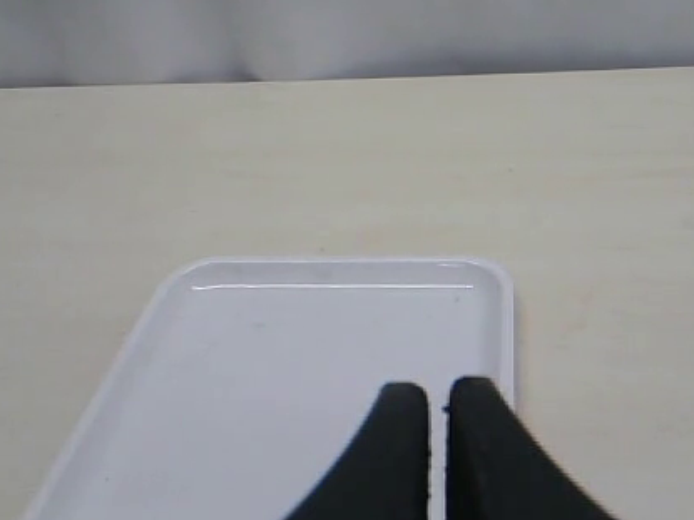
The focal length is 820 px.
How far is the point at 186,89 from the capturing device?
70.2 cm

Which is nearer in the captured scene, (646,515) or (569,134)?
(646,515)

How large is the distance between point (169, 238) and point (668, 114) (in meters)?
0.35

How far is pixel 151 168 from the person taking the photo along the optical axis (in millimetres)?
594

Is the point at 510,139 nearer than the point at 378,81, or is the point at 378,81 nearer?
the point at 510,139

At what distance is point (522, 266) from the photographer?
44.6 cm

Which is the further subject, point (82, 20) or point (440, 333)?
point (82, 20)

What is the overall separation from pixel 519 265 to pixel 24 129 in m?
0.43

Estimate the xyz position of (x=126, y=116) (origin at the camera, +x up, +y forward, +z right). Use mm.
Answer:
(115, 672, -175)

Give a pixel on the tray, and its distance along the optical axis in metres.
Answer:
[261, 380], 0.403 metres

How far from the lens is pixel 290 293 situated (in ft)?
1.50

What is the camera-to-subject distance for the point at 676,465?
0.33 meters

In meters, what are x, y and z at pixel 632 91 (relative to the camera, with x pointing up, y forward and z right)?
(0.127, 0.605, 0.214)

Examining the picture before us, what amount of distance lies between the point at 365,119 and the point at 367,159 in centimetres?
6.3

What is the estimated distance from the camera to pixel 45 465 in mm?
377

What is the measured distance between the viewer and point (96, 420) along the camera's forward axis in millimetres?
384

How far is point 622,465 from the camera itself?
1.088 ft

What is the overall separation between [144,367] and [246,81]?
0.36 meters
